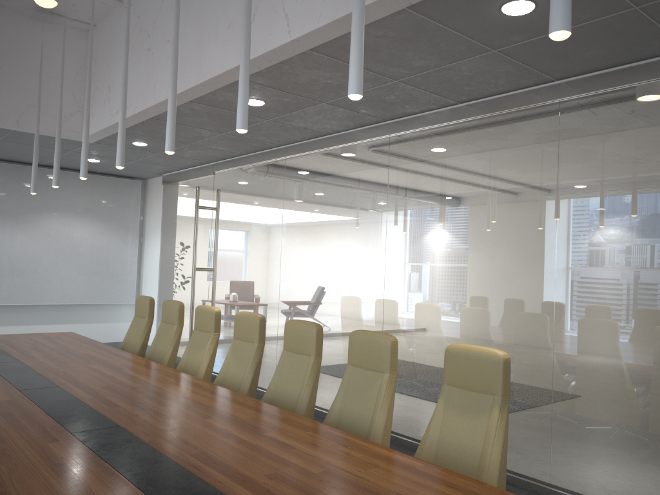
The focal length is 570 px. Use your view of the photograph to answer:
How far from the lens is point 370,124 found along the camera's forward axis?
657cm

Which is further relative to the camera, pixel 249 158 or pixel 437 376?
pixel 249 158

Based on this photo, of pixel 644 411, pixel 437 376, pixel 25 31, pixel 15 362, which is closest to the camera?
pixel 644 411

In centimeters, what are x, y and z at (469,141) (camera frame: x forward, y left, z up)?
(557, -136, 103)

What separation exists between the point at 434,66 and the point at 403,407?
345 cm

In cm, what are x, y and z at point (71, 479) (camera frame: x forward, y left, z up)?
(242, 110, -98)

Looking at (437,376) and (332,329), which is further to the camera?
(332,329)

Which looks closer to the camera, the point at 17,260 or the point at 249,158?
the point at 249,158

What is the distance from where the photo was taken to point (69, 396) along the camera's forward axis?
3867mm

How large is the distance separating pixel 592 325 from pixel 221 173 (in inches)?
250

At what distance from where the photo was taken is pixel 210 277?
369 inches

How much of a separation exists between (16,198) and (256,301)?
507 centimetres

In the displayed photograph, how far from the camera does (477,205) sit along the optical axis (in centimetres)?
546

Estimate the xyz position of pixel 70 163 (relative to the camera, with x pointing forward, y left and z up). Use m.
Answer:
(10.08, 4.57, 1.48)

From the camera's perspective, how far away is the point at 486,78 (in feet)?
16.0

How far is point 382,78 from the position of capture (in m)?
4.97

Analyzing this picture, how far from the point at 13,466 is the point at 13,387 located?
5.73 ft

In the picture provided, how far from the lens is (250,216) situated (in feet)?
28.0

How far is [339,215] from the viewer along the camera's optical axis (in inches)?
275

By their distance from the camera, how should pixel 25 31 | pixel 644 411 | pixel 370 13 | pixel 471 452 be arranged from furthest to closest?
pixel 25 31
pixel 644 411
pixel 370 13
pixel 471 452

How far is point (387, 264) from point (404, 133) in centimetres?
145

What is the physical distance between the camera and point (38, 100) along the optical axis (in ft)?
23.8

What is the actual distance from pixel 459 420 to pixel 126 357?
3.49 metres
